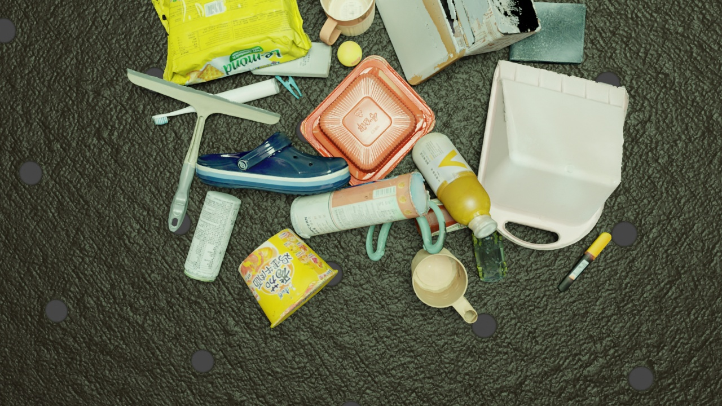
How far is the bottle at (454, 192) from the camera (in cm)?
79.9
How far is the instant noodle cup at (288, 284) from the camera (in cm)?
84.0
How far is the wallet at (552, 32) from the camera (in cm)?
84.1
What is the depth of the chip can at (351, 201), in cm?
80.9
